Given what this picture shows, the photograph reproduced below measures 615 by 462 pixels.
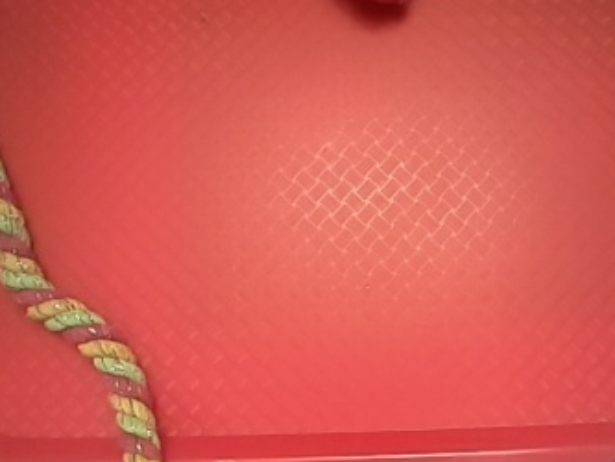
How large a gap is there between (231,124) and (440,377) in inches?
6.38

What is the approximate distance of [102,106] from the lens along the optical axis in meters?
0.322

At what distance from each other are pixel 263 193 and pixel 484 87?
0.124 metres

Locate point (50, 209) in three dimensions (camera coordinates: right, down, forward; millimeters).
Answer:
(-130, -11, 313)

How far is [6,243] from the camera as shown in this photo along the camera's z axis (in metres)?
0.303

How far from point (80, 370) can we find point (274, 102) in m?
0.163

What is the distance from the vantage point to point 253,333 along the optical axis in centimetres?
29.3

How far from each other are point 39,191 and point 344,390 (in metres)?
0.183

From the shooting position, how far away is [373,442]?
27.4 centimetres

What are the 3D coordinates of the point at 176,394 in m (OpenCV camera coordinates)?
(-0.063, 0.078, 0.289)

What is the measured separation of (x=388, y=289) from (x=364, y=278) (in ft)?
0.042

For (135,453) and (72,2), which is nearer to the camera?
(135,453)

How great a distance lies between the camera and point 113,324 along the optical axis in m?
0.298

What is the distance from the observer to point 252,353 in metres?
0.291

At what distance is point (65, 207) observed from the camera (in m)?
0.312

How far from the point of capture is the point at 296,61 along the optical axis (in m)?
0.318

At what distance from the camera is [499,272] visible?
29.0 centimetres

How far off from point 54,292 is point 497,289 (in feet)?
0.705

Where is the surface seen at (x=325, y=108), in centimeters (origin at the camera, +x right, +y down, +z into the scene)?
(0.9, -6.2, 31.2)

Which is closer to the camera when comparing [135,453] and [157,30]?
[135,453]
